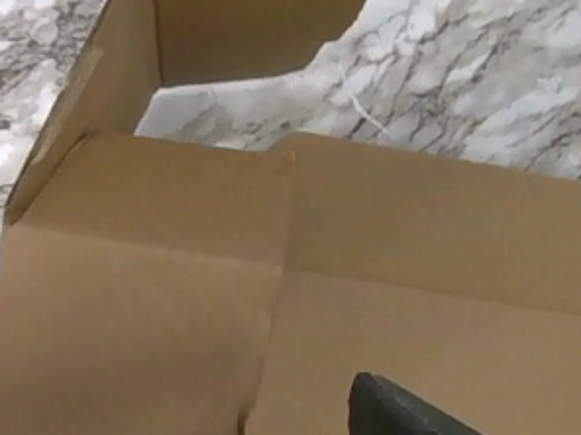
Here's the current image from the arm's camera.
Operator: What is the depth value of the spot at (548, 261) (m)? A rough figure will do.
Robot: 0.39 metres.
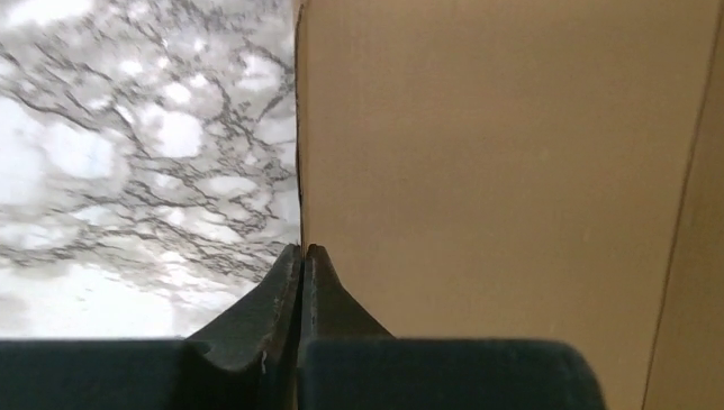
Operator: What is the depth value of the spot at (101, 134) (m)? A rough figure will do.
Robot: 0.21 metres.
